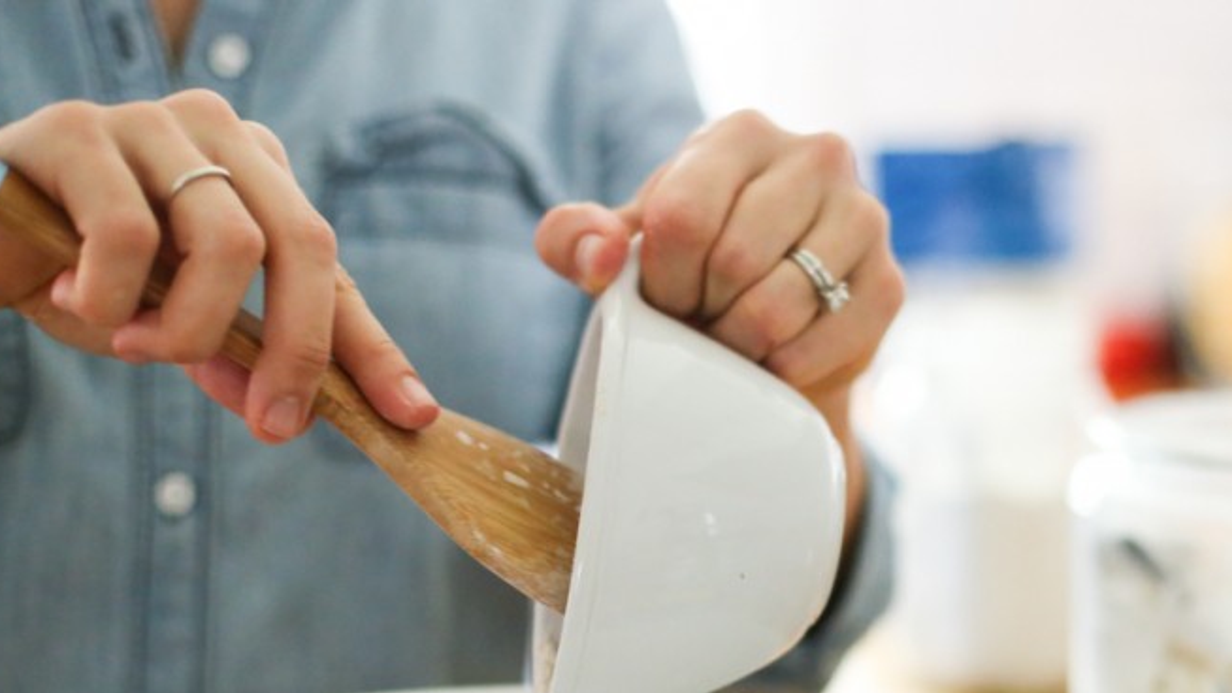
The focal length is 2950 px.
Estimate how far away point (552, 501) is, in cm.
81.0
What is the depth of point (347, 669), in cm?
99.5
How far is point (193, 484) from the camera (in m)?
0.965
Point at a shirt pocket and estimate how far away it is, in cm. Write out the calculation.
Position in the image: (453, 258)
Opposite edges: (383, 115), (541, 435)
Apparent size = sqrt((541 - 383)**2 + (435 - 115)**2) = 357 px
Actual size ~ 12.1 cm
Distance from the camera = focal length * actual size / apparent size = 2950 * 12.1 / 357 = 100.0 cm
